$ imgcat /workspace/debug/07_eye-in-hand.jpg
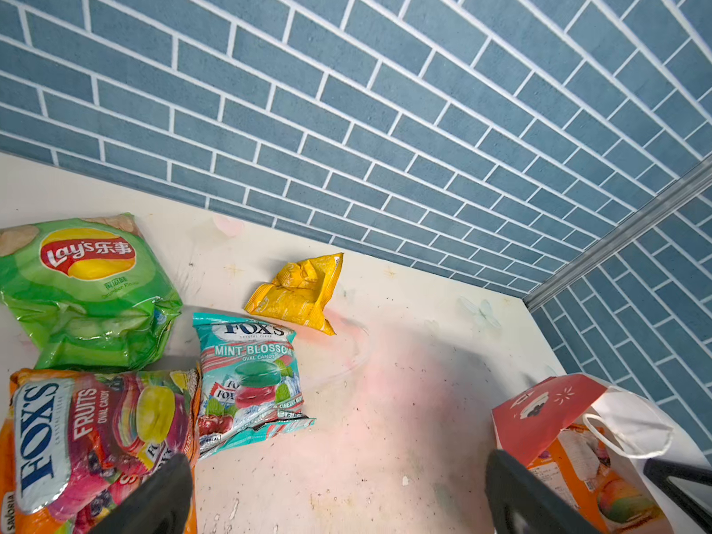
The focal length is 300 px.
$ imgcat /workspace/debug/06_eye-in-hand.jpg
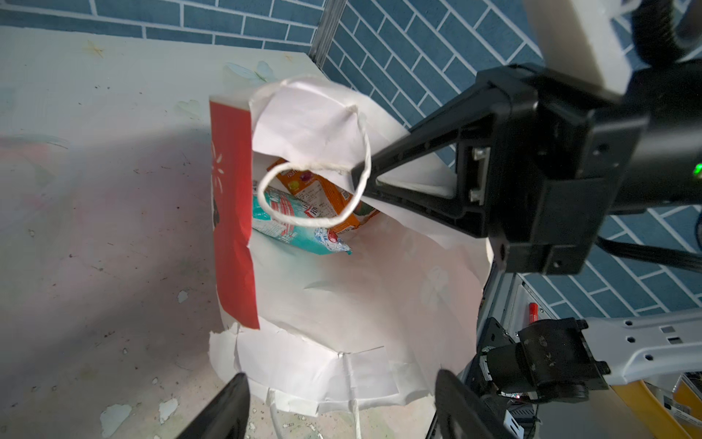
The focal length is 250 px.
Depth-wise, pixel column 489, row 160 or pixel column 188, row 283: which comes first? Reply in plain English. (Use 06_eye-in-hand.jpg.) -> Should be pixel column 489, row 160.
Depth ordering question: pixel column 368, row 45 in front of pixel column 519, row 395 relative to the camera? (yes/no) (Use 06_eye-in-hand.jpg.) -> No.
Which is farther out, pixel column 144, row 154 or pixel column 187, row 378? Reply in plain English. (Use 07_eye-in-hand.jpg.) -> That would be pixel column 144, row 154.
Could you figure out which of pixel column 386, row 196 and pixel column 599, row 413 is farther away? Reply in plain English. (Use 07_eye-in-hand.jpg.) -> Pixel column 386, row 196 is the more distant one.
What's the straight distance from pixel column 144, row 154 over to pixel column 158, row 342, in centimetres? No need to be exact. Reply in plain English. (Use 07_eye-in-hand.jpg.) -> About 30cm, straight-line.
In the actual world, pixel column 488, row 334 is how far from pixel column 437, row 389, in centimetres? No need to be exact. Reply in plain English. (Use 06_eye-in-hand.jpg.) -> Somewhere around 44cm.
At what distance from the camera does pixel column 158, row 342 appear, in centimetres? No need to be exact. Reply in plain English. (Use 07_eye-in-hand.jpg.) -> Roughly 30cm from the viewpoint.
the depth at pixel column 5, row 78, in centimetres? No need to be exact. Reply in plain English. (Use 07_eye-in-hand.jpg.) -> 36cm.
